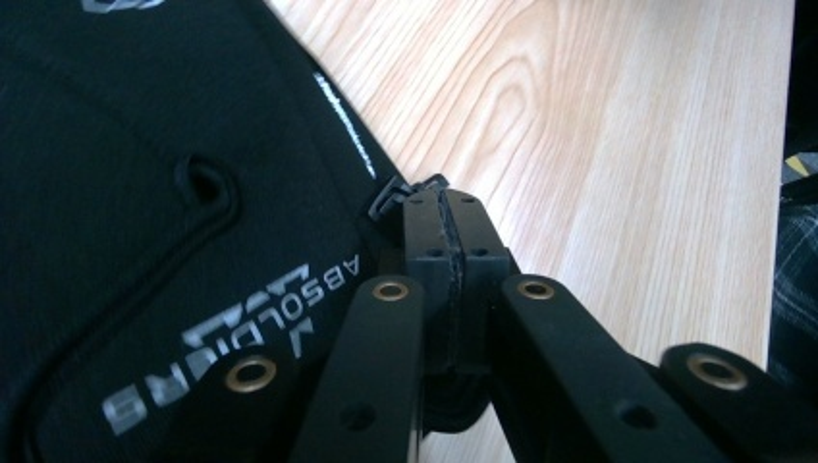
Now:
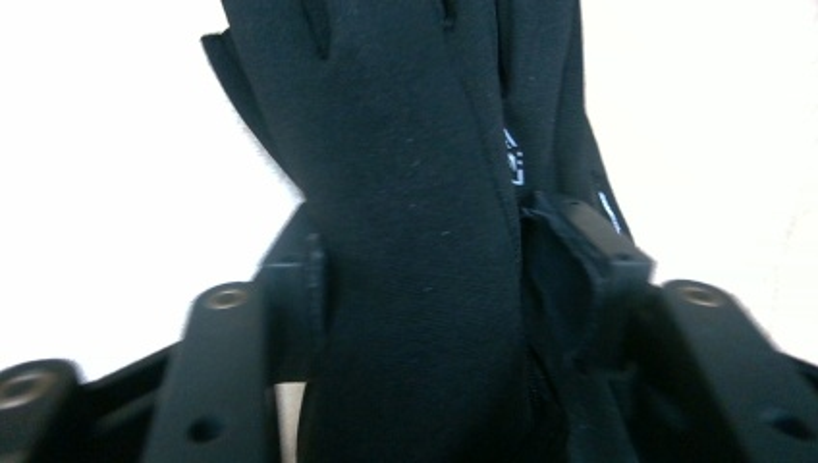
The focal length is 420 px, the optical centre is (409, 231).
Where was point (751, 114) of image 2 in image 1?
[445, 60]
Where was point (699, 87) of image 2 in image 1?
[396, 32]
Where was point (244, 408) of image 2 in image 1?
on the gripper
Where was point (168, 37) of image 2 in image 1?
out of view
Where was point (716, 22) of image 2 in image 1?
out of view
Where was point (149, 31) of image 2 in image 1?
out of view
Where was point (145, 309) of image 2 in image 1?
out of view
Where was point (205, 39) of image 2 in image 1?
out of view
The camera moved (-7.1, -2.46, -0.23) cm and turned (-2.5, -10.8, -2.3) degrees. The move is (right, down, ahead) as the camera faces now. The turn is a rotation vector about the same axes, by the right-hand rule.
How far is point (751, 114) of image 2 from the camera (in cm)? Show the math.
Same point in image 1: (445, 60)
Lens distortion: small
Corrected for the turn = (445, 60) rotated by (2.5, 10.8, 2.3) degrees = (536, 35)
Shift in x = 536 - 751 = -215 px
Pixels from centre = 536 - 409 = 127 px
Depth = (focal length * move right - pixels from centre * move ahead) / shift = (420 * (-7.1) - 127 * (-0.23)) / (-215) = (-2982 - (-29.21)) / (-215) = -2952.79 / (-215) = 13.7 cm
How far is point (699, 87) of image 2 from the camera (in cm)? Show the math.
Same point in image 1: (396, 32)
Lens distortion: small
Corrected for the turn = (396, 32) rotated by (2.5, 10.8, 2.3) degrees = (485, 7)
Shift in x = 485 - 699 = -214 px
Pixels from centre = 485 - 409 = 76 px
Depth = (focal length * move right - pixels from centre * move ahead) / shift = (420 * (-7.1) - 76 * (-0.23)) / (-214) = (-2982 - (-17.48)) / (-214) = -2964.52 / (-214) = 13.9 cm
